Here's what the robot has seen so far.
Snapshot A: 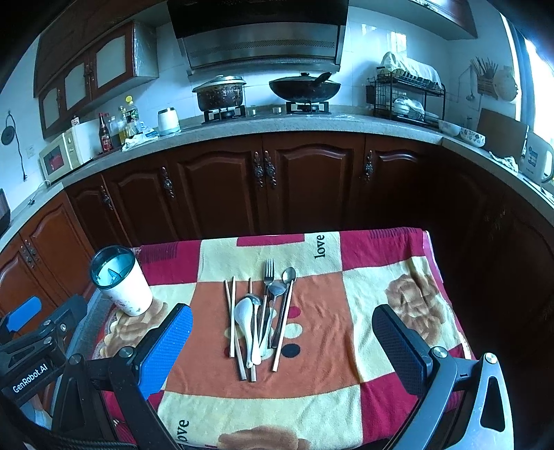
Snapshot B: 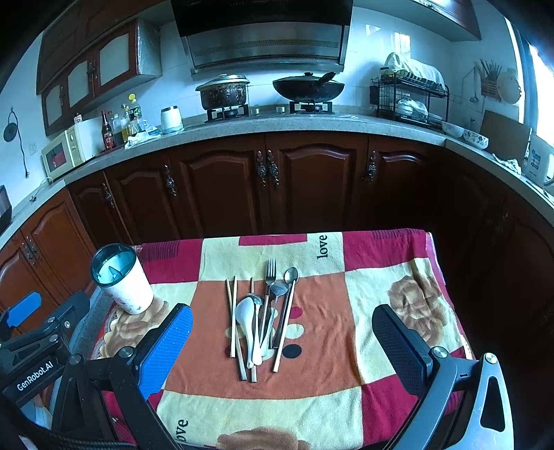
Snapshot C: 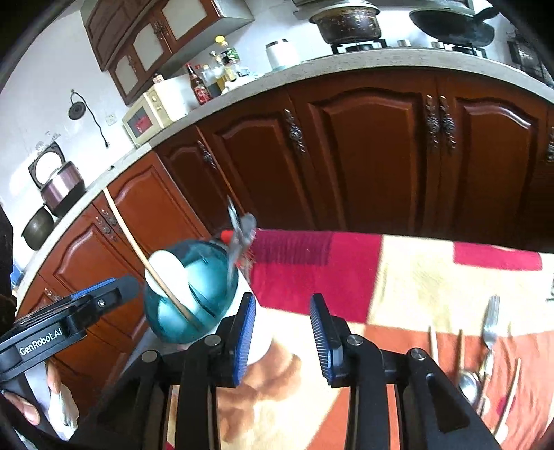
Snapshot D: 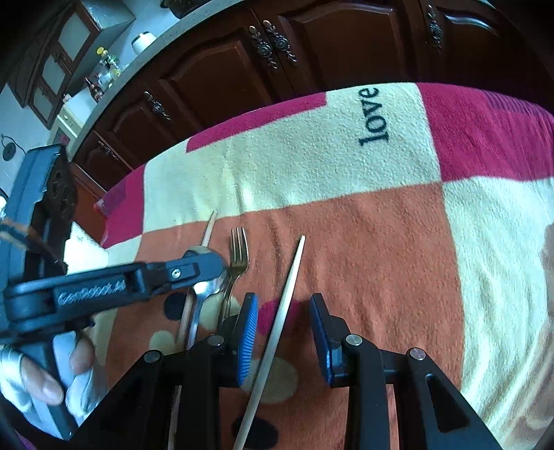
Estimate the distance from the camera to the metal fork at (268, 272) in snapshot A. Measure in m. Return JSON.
{"value_m": 0.479}

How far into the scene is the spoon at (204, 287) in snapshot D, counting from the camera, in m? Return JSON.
{"value_m": 0.153}

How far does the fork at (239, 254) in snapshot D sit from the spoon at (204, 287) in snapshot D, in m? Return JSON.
{"value_m": 0.038}

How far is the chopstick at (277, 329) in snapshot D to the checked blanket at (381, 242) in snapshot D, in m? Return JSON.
{"value_m": 0.087}

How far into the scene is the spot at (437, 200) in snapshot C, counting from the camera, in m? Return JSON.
{"value_m": 0.519}

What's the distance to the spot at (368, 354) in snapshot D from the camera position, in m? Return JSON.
{"value_m": 0.068}

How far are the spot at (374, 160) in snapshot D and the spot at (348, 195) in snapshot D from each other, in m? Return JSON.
{"value_m": 0.036}

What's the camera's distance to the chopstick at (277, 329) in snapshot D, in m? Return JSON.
{"value_m": 0.126}

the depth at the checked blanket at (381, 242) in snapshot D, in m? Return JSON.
{"value_m": 0.129}

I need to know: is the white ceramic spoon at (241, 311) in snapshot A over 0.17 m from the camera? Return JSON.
{"value": true}

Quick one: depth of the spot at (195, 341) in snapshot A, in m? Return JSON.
{"value_m": 0.363}

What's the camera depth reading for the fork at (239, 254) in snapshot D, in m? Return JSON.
{"value_m": 0.169}

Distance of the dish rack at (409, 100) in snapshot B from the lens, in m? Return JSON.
{"value_m": 0.829}

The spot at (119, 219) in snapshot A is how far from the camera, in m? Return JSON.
{"value_m": 0.900}

